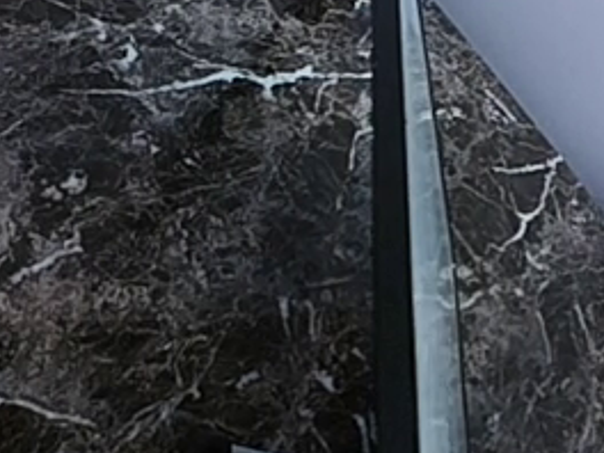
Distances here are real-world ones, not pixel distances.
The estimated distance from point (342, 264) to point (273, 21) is 8 in.
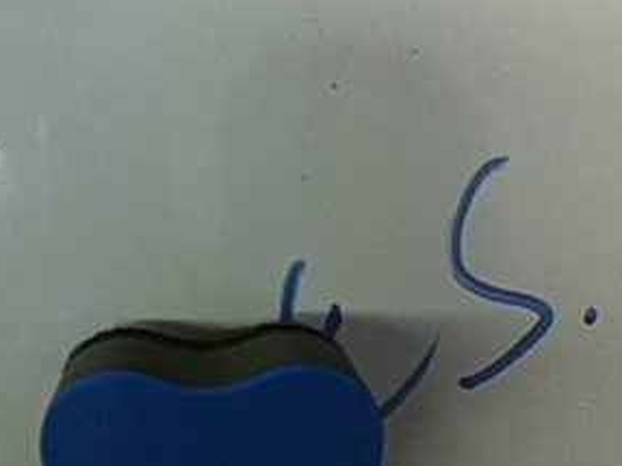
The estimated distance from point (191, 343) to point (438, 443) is 2 in.
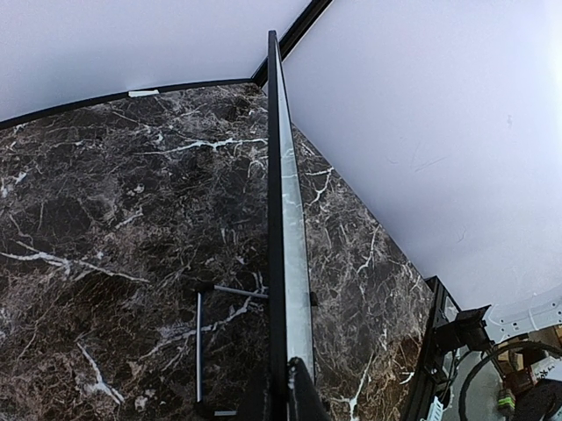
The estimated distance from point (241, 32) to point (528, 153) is 27 in.
